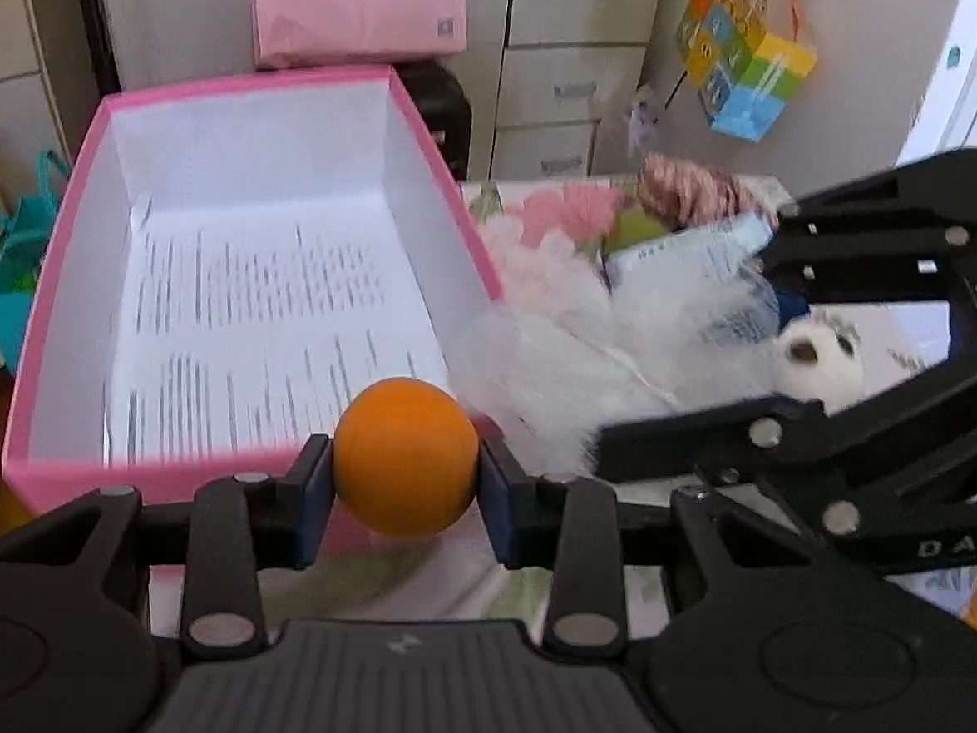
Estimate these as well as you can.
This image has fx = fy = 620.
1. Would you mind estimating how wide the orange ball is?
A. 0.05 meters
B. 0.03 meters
B.
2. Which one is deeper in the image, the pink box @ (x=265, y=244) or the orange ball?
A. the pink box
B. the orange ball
A.
